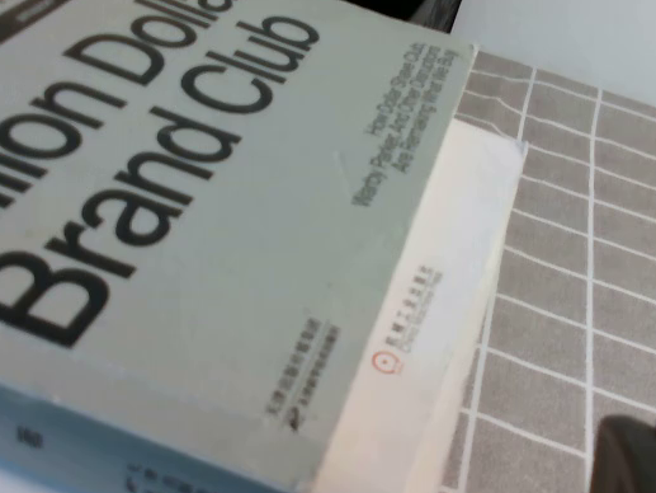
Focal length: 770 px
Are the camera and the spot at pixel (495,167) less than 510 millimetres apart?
Yep.
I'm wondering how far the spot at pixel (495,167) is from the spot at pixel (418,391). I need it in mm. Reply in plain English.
The straight-line distance between the spot at pixel (418,391) and the spot at pixel (495,167) is 98 millimetres.
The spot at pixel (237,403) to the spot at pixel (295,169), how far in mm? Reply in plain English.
The distance of the spot at pixel (237,403) from the spot at pixel (295,169) is about 66 millimetres.
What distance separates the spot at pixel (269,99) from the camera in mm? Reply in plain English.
As far as I can tell, the spot at pixel (269,99) is 194 millimetres from the camera.
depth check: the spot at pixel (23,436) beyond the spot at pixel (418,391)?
Nope.
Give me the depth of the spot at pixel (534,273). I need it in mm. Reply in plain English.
Measured from the camera, the spot at pixel (534,273) is 382 millimetres away.
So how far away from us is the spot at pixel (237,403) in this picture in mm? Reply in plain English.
As far as I can tell, the spot at pixel (237,403) is 125 millimetres from the camera.
